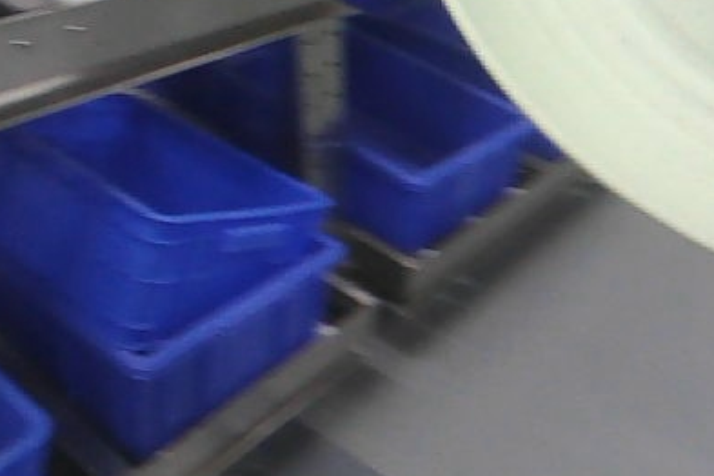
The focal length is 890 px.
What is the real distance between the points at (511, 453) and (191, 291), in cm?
59.1
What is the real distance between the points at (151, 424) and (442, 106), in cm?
87.8
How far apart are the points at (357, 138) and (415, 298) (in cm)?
34.3
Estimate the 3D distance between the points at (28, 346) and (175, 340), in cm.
21.0
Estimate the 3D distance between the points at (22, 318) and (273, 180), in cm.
37.3
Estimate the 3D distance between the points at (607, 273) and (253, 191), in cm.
90.1
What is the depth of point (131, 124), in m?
1.385
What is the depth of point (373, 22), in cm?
196.7
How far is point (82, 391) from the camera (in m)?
1.069
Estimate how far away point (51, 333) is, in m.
1.044
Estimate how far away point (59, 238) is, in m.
1.035
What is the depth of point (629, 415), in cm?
143.0
